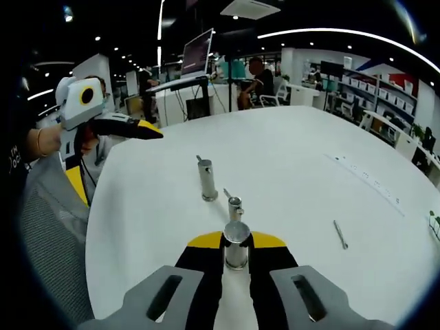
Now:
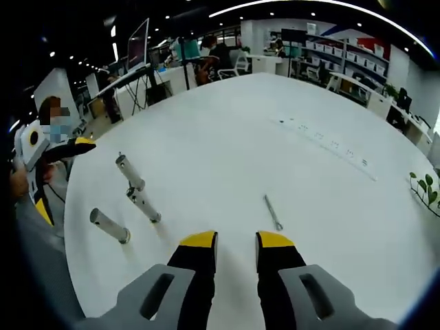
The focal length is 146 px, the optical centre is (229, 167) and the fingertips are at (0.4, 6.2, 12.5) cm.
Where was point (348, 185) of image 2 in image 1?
[386, 218]
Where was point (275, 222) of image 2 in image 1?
[343, 243]
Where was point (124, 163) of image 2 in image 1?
[210, 169]
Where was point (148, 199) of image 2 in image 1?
[223, 211]
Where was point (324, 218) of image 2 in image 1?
[372, 243]
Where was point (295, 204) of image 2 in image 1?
[354, 230]
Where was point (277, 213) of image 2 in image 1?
[343, 236]
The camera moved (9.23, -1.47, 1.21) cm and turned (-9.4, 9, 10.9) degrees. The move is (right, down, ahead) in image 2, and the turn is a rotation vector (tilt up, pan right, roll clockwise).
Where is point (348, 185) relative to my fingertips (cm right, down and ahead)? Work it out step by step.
In image 1: (386, 218)
Lens distortion: too large to triangulate
Depth ≈ 18.4 cm
Right of the camera ≈ 20.2 cm
Down from the camera ≈ 3.0 cm
Offset = (right, down, depth) − fingertips = (20.2, 3.0, 18.4) − (0.4, 6.2, 12.5) = (19.8, -3.2, 5.9) cm
Would closing now pinch that exact spot? no
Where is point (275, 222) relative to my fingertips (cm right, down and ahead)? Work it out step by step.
In image 1: (343, 243)
Lens distortion: too large to triangulate
Depth ≈ 16.2 cm
Right of the camera ≈ 5.6 cm
Down from the camera ≈ 6.7 cm
Offset = (right, down, depth) − fingertips = (5.6, 6.7, 16.2) − (0.4, 6.2, 12.5) = (5.2, 0.5, 3.7) cm
Would closing now pinch that exact spot? no
